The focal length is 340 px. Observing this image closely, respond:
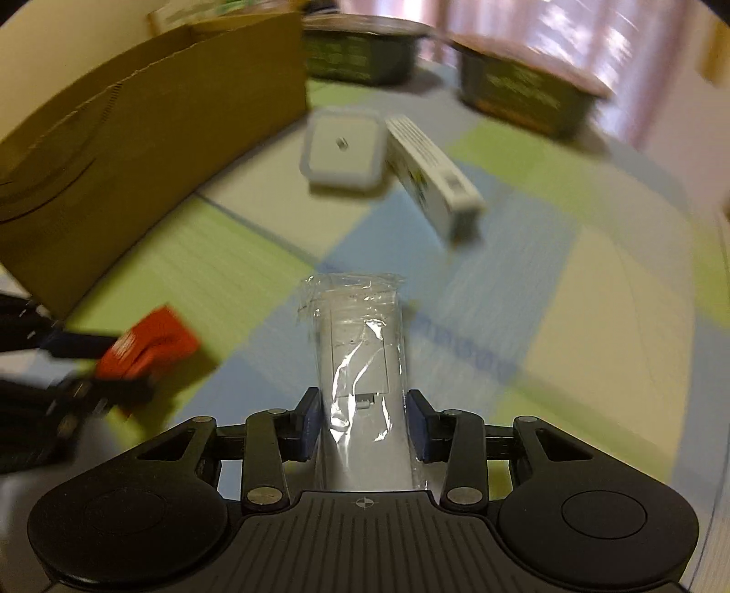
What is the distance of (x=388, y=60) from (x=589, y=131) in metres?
0.304

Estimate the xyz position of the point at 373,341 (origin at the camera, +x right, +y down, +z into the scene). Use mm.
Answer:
(5, 12, 144)

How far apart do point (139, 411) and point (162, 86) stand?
0.227m

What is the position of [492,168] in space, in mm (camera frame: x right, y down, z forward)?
(123, -136, 280)

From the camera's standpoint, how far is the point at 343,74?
0.382 m

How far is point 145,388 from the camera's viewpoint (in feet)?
0.470

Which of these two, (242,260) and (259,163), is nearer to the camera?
(242,260)

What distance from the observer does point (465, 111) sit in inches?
13.62

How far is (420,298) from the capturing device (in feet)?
0.672

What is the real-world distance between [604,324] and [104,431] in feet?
1.098

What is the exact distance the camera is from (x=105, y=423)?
15.6 centimetres

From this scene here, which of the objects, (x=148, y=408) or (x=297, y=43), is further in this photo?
(x=297, y=43)

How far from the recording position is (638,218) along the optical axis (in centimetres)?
25.7

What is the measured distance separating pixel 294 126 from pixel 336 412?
1.022ft

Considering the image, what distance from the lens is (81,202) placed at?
173 millimetres

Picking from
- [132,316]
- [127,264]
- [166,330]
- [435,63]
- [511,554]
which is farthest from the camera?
[435,63]

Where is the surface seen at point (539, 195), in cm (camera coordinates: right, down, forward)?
(16.0, -10.6, 26.2)

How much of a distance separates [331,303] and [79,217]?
20.5 centimetres

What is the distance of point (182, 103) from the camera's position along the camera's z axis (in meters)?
0.202

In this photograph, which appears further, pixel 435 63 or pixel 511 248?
pixel 435 63

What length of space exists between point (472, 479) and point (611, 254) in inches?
10.47

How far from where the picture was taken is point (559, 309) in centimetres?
20.1

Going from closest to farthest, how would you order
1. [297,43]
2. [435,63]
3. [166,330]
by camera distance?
1. [166,330]
2. [297,43]
3. [435,63]
